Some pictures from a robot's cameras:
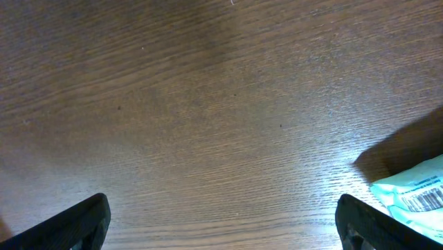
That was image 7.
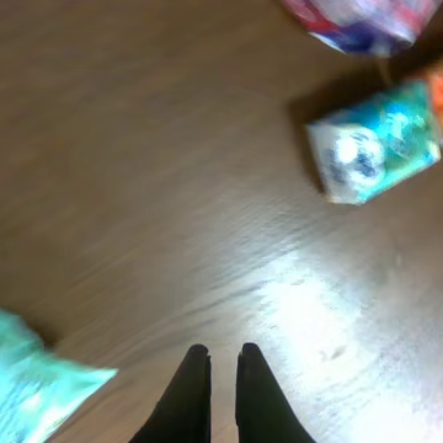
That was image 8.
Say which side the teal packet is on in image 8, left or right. right
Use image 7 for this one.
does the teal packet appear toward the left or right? right
